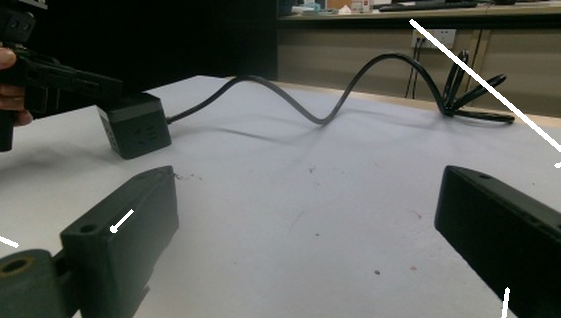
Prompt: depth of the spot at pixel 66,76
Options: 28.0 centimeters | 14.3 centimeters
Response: 28.0 centimeters

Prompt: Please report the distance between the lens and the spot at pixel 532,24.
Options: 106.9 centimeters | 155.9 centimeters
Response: 106.9 centimeters

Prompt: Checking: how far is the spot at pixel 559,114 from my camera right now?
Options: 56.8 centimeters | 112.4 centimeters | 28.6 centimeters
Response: 112.4 centimeters

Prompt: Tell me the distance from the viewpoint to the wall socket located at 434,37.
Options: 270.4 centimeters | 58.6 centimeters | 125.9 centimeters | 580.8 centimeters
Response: 125.9 centimeters

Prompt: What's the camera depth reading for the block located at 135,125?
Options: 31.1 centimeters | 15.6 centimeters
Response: 31.1 centimeters

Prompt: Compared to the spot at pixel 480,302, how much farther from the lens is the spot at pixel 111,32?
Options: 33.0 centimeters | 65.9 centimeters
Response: 65.9 centimeters

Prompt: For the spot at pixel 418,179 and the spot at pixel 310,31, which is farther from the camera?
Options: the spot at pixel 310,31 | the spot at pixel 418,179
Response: the spot at pixel 310,31

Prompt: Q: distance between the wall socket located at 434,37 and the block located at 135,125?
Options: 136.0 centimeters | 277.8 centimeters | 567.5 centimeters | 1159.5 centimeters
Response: 136.0 centimeters

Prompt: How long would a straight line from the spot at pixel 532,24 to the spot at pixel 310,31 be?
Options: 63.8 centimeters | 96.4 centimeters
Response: 96.4 centimeters

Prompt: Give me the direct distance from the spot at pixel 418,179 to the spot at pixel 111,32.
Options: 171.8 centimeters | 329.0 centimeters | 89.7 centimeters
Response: 89.7 centimeters

